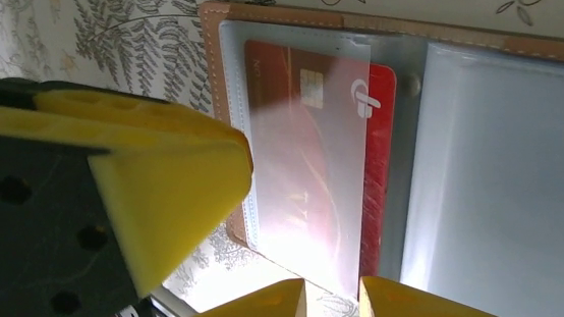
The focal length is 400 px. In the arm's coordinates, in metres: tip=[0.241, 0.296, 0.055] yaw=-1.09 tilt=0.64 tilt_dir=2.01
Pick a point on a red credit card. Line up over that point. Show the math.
Red credit card: at (320, 176)
Going straight down, the gripper lands at: (399, 228)
Error right in the picture ≈ -0.028 m
Error up in the picture ≈ 0.010 m
Picture right, in the arm's axes = (cos(yaw), sin(yaw)) = (cos(-1.09), sin(-1.09)) = (0.462, -0.887)
Picture up, in the arm's axes = (-sin(yaw), cos(yaw)) = (0.887, 0.462)
Move = error right × picture right + error up × picture up = -0.028 × (0.462, -0.887) + 0.010 × (0.887, 0.462) = (-0.004, 0.029) m
New position = tip + move = (0.241, 0.296) + (-0.004, 0.029) = (0.237, 0.325) m
Distance to move = √((-0.004)² + 0.029²) = 0.029 m
Lined up before the move (within 0.02 m)? 0.029 ≥ 0.02, so no
